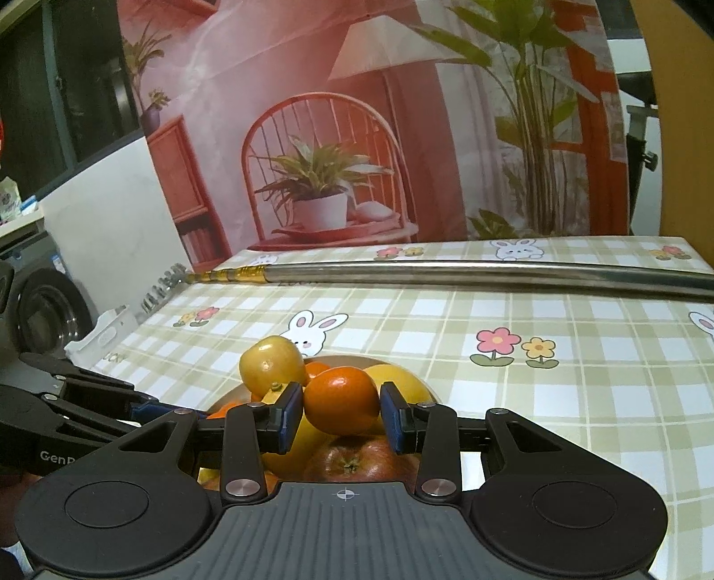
Answer this for the image: the surface at (563, 429) closer to the camera than the surface at (82, 316)?
a: Yes
b: No
Answer: a
Work out how far the surface at (563, 429) is from the surface at (410, 389).
a: 7.0 inches
b: 3.0 inches
c: 10.7 inches
d: 4.6 inches
Answer: d
Which is closer to the camera if you compare the surface at (278, 203) and the surface at (350, 412)?
a: the surface at (350, 412)
b: the surface at (278, 203)
Answer: a
Is the surface at (347, 453) nearer the camera than the surface at (410, 389), or is it the reverse?
a: the surface at (410, 389)
b: the surface at (347, 453)
Answer: b
please estimate depth for the surface at (399, 133)
a: 24.4 inches
b: 16.6 inches
c: 35.8 inches
Answer: a
